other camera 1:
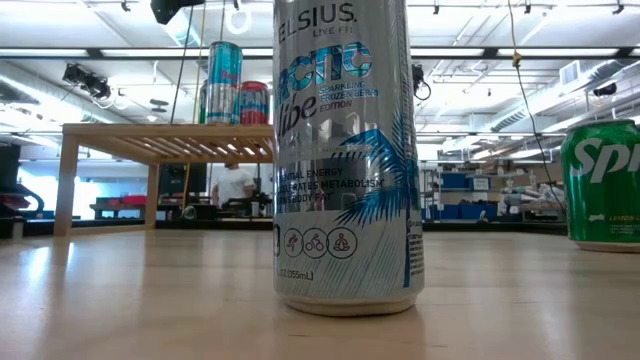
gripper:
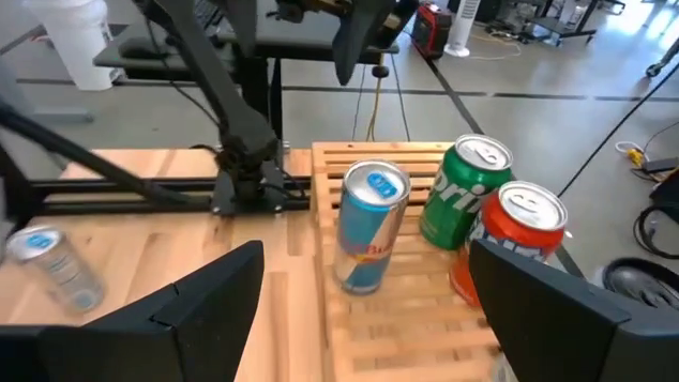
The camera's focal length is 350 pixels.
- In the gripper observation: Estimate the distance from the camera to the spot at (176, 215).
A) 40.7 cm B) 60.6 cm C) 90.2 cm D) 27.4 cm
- B
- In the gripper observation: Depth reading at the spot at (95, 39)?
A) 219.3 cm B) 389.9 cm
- A
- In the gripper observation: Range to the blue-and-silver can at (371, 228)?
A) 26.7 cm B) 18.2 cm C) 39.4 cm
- A
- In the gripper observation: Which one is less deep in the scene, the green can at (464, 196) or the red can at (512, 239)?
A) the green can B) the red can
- B
